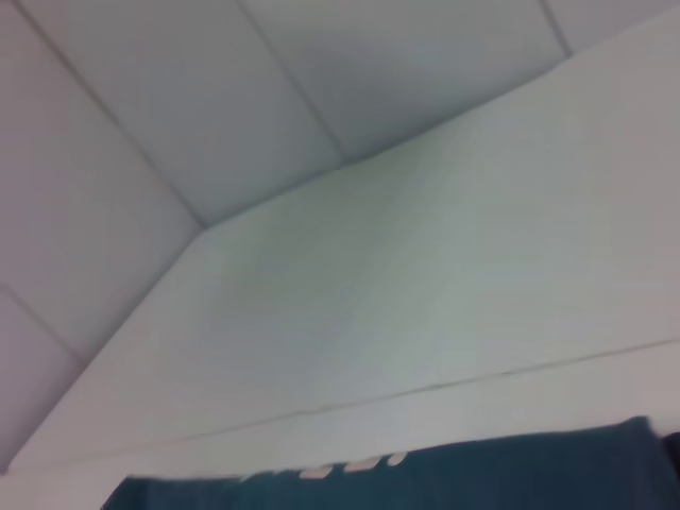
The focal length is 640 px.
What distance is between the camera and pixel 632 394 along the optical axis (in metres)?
0.39

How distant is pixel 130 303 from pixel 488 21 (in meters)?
0.76

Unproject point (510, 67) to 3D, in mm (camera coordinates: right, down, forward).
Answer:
(233, -270, 919)

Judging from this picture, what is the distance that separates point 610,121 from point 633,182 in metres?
0.14

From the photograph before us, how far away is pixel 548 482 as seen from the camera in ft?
1.21

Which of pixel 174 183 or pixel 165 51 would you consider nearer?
pixel 165 51

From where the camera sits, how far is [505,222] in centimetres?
63.3

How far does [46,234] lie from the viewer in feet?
3.49

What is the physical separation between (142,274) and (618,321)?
3.054ft

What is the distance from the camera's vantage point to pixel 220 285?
98.0cm

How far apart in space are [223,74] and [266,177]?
0.647ft

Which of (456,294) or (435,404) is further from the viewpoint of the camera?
(456,294)

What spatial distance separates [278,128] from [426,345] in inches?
25.70

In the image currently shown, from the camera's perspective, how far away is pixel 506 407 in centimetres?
43.6

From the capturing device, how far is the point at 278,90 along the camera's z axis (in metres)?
1.05

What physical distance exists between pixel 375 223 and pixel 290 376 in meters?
0.26

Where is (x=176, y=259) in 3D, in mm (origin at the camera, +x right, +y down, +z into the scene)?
(-326, 4, 1243)

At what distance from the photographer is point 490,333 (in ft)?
1.67

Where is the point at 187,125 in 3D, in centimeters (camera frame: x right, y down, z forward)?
(-28.4, -23.6, 115.8)

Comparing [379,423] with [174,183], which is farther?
[174,183]

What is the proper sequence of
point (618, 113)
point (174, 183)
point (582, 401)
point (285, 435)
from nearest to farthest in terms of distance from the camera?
point (582, 401)
point (285, 435)
point (618, 113)
point (174, 183)

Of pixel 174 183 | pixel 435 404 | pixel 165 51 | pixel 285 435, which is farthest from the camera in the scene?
pixel 174 183

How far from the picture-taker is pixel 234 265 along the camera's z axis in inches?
40.02
